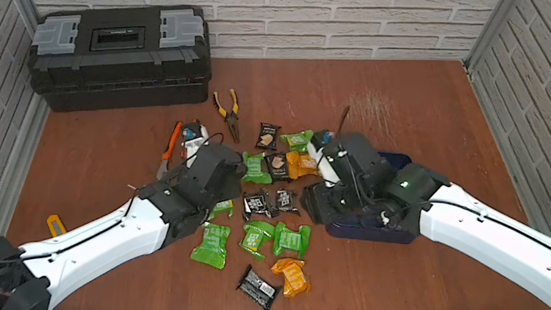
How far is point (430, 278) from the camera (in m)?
0.87
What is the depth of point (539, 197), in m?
1.00
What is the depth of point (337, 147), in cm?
63.0
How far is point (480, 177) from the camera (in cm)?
100.8
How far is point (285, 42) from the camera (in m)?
1.23
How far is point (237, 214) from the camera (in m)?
0.94
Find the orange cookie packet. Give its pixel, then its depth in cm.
(293, 272), 85.5 cm
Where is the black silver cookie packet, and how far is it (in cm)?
(251, 205), 93.6 cm
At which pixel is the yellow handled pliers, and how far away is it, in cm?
(236, 105), 111.6 cm
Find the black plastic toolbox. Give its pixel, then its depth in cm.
(107, 57), 99.4 cm
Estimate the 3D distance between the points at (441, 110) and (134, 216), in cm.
87.3
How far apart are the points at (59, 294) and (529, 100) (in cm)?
105.5
